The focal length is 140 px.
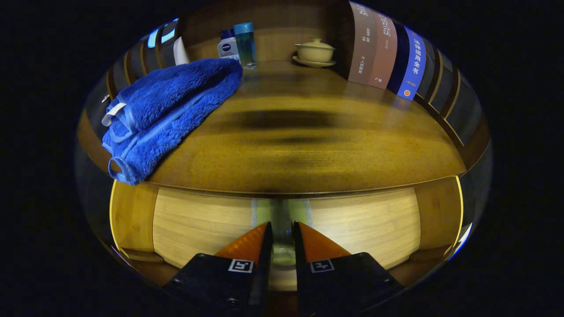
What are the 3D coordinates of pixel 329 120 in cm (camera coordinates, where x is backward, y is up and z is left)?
(-11.4, 4.3, -3.7)

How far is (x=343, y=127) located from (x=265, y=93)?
0.095 metres

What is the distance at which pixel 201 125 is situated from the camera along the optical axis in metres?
0.115

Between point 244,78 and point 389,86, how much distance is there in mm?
249

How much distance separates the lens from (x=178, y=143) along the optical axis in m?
0.099

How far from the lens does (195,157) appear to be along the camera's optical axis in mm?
95

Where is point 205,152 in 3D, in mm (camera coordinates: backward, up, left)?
(-97, 11, 61)

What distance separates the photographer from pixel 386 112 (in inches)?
4.97

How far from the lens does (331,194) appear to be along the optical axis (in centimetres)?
8.0

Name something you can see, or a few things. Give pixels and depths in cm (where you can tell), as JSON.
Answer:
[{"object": "brown wooden countertop", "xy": [308, 145], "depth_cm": 9.9}, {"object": "saucer", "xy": [315, 64], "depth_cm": 19.9}, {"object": "folded blue towel", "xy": [167, 110]}, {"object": "teal-capped bottle", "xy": [245, 44]}, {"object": "white bottle", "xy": [227, 46]}]

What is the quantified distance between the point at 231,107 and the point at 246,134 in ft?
0.167

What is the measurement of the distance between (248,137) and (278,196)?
55mm

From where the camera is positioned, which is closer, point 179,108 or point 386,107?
point 179,108

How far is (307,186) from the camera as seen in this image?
82mm

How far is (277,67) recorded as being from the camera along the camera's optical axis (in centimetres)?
20.4

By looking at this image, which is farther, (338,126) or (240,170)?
(338,126)

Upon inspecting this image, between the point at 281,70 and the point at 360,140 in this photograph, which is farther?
the point at 281,70

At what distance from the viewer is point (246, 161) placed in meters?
0.092
